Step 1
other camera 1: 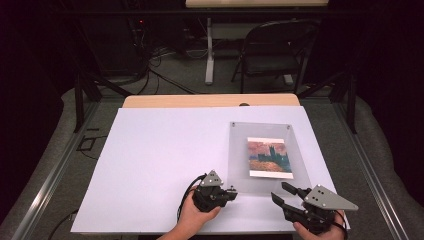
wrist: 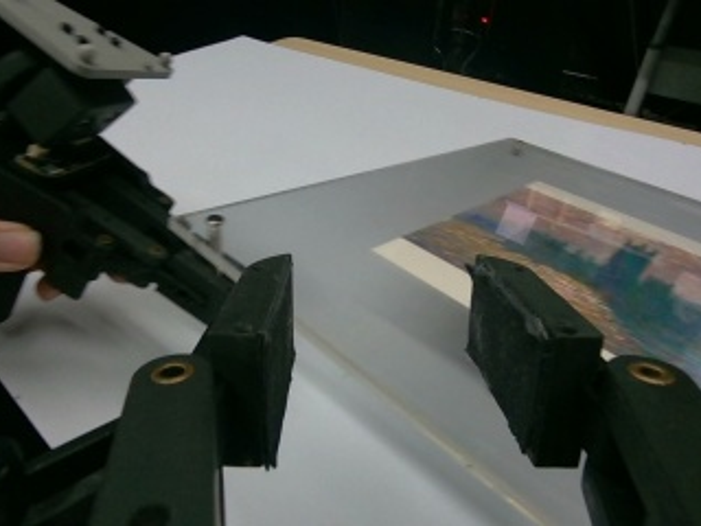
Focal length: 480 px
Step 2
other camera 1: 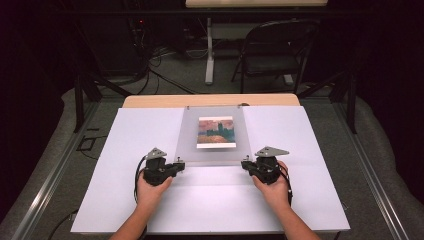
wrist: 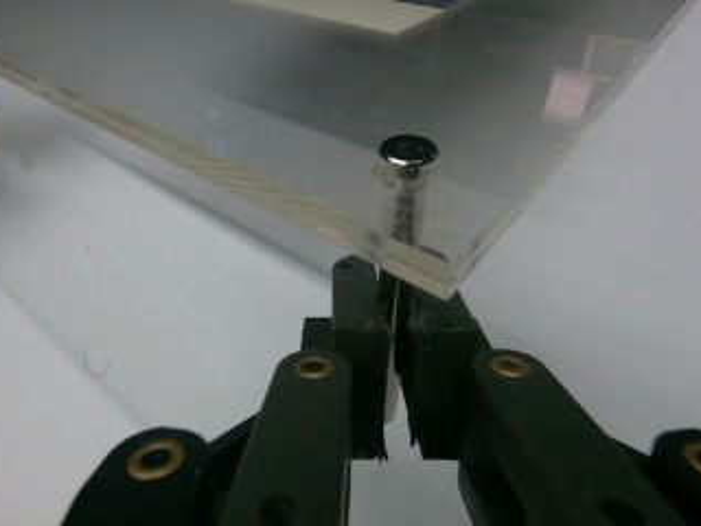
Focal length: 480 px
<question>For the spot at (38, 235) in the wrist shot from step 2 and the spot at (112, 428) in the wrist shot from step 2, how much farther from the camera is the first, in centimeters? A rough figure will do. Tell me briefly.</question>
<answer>Roughly 6 cm farther from the camera.</answer>
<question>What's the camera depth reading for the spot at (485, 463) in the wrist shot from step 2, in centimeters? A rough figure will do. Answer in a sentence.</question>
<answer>It's 7 cm away.</answer>
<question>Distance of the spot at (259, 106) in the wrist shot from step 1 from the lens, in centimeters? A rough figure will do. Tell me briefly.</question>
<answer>52 cm, roughly.</answer>
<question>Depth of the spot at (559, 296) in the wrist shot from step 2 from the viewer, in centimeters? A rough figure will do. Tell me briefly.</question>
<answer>Roughly 14 cm from the viewpoint.</answer>
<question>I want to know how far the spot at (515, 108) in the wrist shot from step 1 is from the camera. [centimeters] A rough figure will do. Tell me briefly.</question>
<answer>Somewhere near 50 cm.</answer>
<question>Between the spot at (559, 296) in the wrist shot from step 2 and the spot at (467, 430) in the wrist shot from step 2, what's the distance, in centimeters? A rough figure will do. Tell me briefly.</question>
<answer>9 cm</answer>
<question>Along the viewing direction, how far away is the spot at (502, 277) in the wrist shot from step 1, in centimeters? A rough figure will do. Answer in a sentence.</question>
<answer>I'd say 9 cm.</answer>
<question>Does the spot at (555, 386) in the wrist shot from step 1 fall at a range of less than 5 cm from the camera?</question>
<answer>nope</answer>
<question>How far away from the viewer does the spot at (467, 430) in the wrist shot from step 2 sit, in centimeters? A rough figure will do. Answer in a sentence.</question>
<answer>I'd say 7 cm.</answer>
